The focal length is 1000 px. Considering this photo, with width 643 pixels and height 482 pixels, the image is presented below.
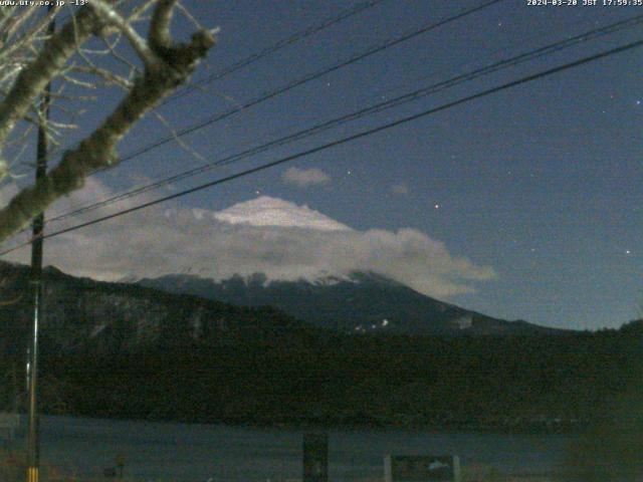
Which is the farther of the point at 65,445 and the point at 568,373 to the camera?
the point at 568,373

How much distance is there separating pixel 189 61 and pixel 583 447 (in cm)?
1718

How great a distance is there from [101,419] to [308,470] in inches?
2409

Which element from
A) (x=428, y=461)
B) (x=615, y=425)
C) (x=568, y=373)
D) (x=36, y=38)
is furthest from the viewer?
(x=568, y=373)

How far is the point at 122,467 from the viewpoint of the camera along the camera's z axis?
25172mm

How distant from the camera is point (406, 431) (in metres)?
60.1

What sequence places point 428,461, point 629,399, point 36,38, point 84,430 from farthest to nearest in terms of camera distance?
point 84,430 > point 629,399 > point 428,461 > point 36,38

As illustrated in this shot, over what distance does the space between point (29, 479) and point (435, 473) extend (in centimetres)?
831

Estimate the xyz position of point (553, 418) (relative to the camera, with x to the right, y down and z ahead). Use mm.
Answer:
(16004, 12255, 68812)

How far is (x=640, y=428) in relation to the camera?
2030 centimetres

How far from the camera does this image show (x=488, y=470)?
2547 centimetres

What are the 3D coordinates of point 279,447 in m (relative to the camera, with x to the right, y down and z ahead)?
(-1.80, 8.92, 43.00)

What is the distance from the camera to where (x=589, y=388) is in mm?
74188

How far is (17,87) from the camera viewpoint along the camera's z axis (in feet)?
18.1

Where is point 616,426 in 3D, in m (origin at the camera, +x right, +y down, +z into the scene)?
(6.19, 3.89, 20.89)

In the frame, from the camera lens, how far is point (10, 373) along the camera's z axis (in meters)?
38.8

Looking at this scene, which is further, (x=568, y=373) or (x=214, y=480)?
(x=568, y=373)

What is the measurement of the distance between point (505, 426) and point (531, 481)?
1700 inches

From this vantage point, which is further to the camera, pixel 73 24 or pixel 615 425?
pixel 615 425

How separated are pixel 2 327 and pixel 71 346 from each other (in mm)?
27847

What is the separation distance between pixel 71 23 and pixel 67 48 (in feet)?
0.60

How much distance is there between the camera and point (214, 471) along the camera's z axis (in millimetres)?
29797

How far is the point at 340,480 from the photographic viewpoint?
26.6 meters
